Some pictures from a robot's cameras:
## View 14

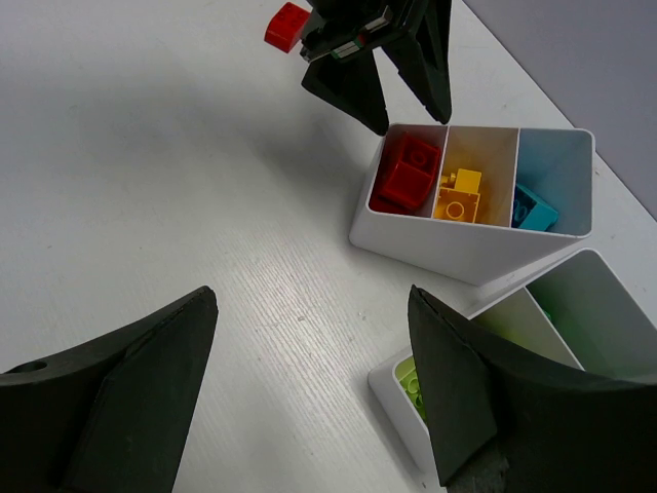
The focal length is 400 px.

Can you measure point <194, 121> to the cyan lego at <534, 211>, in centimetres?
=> about 32.2cm
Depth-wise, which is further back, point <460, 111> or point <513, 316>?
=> point <460, 111>
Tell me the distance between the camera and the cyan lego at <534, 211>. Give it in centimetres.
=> about 30.3cm
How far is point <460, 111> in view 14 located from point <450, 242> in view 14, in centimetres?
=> about 22.0cm
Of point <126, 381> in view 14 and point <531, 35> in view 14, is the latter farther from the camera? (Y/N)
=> Y
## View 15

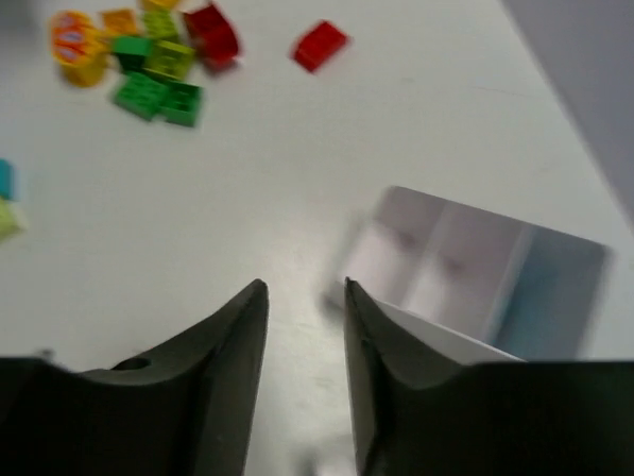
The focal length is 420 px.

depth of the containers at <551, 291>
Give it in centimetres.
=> about 29.5cm
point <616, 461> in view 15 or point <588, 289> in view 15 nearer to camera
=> point <616, 461> in view 15
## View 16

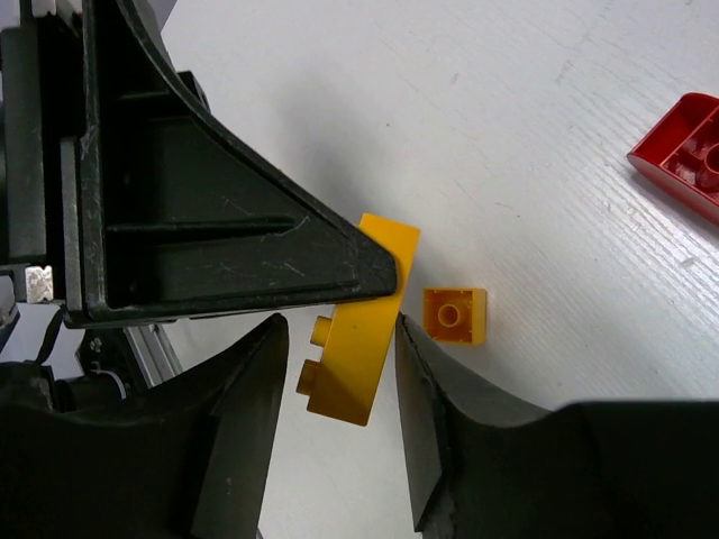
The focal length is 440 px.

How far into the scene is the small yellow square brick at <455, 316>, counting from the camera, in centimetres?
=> about 25.1cm
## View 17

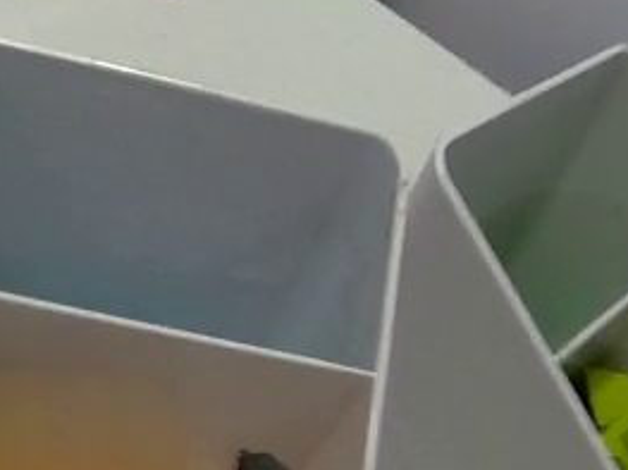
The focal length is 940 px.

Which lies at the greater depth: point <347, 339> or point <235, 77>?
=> point <235, 77>
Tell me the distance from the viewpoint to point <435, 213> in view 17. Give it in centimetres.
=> about 20.9cm
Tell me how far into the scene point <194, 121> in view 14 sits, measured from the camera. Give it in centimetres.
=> about 40.1cm
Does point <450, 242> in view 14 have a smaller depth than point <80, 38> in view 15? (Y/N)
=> Y
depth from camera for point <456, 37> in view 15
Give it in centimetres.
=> about 48.2cm
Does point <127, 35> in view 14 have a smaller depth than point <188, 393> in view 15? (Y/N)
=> N
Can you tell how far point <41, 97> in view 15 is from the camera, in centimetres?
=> about 39.5cm
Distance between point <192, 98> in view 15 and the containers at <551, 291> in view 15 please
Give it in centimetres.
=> about 35.0cm
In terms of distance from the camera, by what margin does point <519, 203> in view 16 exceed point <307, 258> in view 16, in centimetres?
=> about 12.4cm
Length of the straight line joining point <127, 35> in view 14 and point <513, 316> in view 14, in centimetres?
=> about 46.6cm
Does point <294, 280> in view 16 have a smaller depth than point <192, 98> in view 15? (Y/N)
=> Y
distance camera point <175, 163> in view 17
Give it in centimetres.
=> about 20.6cm
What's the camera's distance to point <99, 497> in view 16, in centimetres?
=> about 4.8cm
